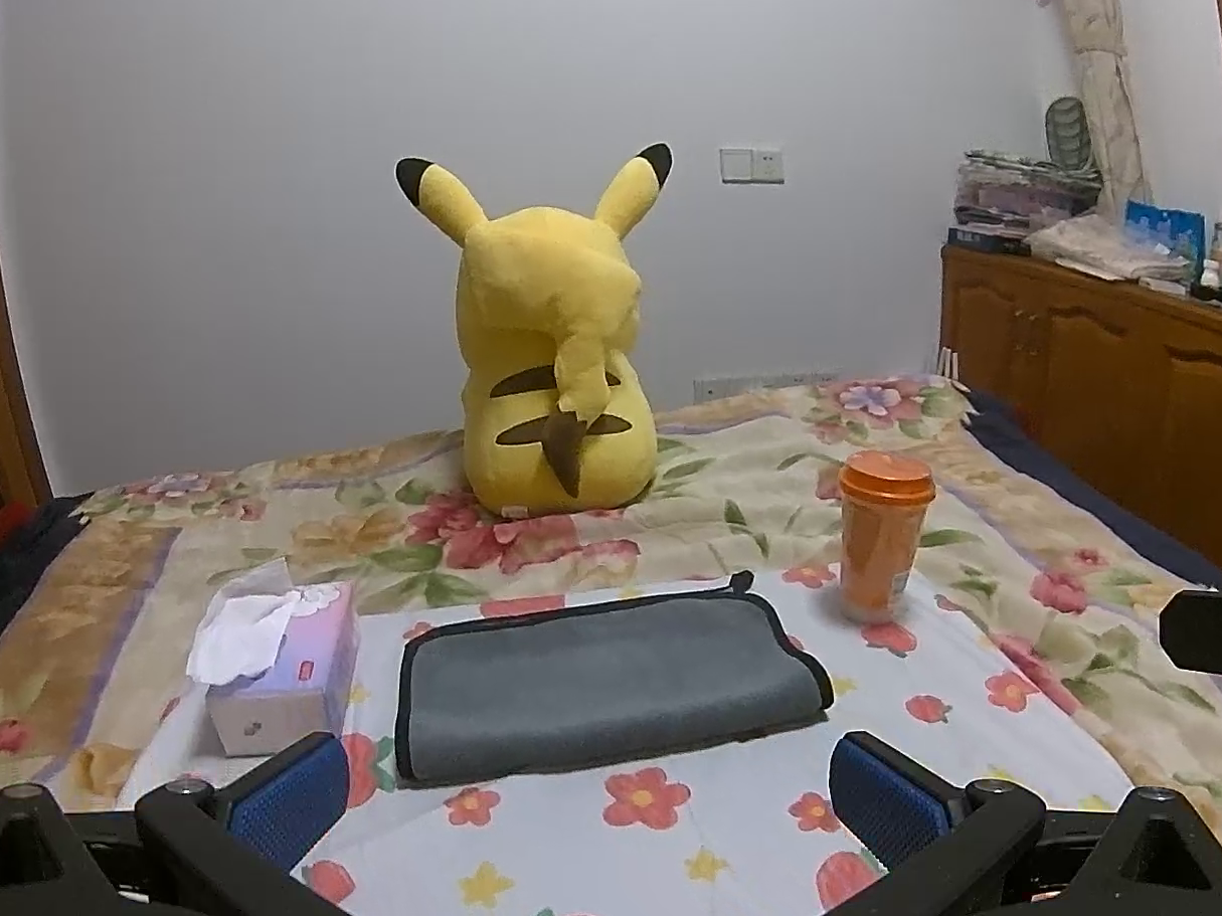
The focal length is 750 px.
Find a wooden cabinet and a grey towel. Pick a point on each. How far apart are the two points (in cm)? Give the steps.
Wooden cabinet: at (1193, 403), depth ≈ 112.1 cm
Grey towel: at (603, 679), depth ≈ 55.5 cm
Difference in the image plane ≈ 126.5 cm
Depth difference = 112.1 - 55.5 = 56.6 cm
Straight-line distance = √(difference in the image plane² + depth difference²) = √(126.5² + 56.6²) = 138.6 cm
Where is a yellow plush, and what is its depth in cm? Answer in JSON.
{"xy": [553, 363], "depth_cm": 83.8}
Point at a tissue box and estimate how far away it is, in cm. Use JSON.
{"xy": [281, 666], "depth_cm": 49.9}
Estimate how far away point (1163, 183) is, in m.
1.333
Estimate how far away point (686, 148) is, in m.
1.664
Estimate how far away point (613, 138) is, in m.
1.628
